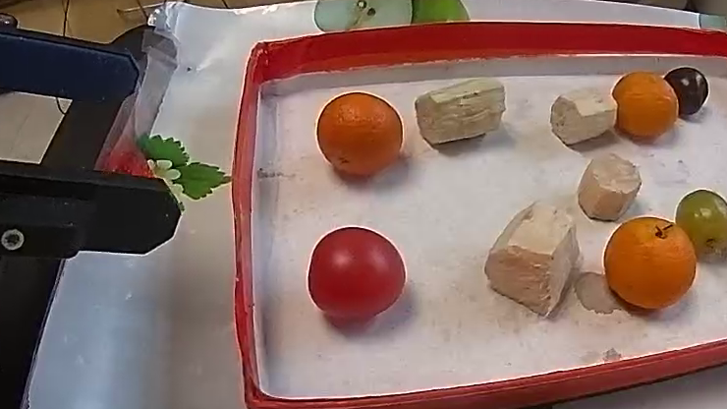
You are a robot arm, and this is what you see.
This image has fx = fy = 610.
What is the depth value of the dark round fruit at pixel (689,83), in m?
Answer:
0.296 m
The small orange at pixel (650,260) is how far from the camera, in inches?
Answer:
8.1 in
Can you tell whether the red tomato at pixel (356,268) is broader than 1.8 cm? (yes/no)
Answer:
yes
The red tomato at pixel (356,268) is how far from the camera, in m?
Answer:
0.196 m
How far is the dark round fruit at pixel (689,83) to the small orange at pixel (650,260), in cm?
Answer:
14.7 cm
